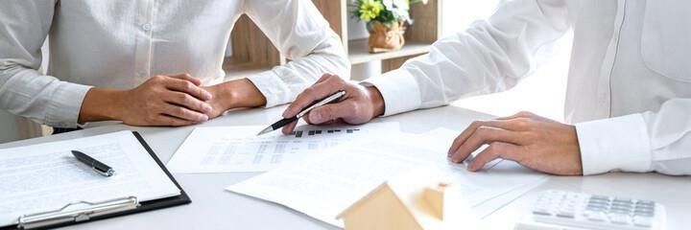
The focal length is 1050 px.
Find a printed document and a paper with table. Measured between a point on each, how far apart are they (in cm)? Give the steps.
Printed document: pixel (370, 171), depth: about 107.8 cm
Paper with table: pixel (263, 146), depth: about 120.4 cm
Difference in the image plane: about 12.3 cm
Depth difference = 120.4 - 107.8 = 12.6 cm
Straight-line distance = sqrt(difference in the image plane^2 + depth difference^2) = sqrt(12.3^2 + 12.6^2) = 17.6 cm
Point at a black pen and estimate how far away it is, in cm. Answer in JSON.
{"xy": [302, 112], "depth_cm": 126.3}
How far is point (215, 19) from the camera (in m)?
1.617
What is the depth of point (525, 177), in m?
1.064
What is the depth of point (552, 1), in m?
1.370
